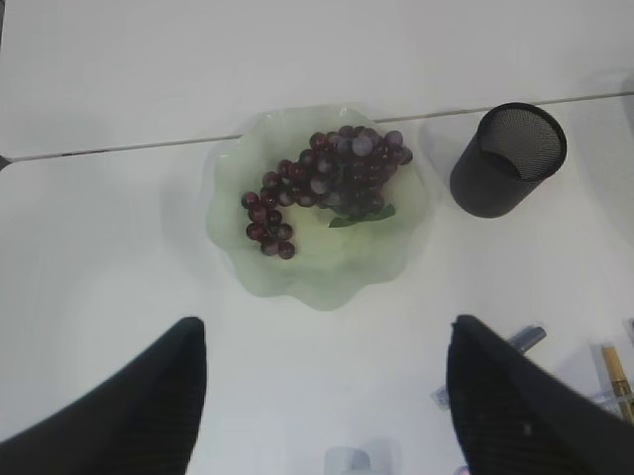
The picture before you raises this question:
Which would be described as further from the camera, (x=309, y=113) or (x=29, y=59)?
(x=29, y=59)

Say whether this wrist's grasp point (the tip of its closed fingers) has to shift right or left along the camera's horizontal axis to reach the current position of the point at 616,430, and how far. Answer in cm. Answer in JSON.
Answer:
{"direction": "right", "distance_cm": 4.2}

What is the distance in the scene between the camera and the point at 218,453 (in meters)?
0.456

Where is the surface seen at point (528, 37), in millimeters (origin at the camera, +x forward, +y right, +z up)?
(616, 264, 230)

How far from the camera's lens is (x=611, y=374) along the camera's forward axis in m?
0.479

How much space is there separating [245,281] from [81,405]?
380 mm

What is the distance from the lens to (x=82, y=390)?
47.2 cm

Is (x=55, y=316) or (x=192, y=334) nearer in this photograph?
(x=192, y=334)

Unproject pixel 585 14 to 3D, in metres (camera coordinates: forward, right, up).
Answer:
(0.629, 0.343, 0.264)

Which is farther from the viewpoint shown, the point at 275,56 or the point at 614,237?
the point at 275,56

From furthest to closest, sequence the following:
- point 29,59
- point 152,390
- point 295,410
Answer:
point 29,59
point 295,410
point 152,390

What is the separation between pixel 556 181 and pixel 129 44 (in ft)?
1.743

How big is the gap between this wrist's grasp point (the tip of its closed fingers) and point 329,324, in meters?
0.382

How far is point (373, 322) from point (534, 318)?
6.44 inches

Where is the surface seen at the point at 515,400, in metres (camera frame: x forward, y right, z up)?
(0.083, 0.033, -0.030)

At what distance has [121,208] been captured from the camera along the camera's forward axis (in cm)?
53.4

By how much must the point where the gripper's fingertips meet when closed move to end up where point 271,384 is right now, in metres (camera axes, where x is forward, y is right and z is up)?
(0.355, -0.047, -0.128)

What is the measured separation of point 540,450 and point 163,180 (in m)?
0.520

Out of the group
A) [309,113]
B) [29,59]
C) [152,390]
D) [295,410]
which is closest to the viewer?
[152,390]

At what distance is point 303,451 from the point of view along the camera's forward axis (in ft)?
1.500

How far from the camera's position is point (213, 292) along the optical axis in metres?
0.505

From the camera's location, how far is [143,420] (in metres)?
0.082

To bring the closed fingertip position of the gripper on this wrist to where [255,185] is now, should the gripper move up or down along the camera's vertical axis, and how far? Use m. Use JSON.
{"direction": "up", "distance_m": 0.069}

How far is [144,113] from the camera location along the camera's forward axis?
22.58 inches

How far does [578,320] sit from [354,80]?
0.361 meters

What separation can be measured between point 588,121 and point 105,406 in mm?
628

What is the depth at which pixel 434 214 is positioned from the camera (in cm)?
53.7
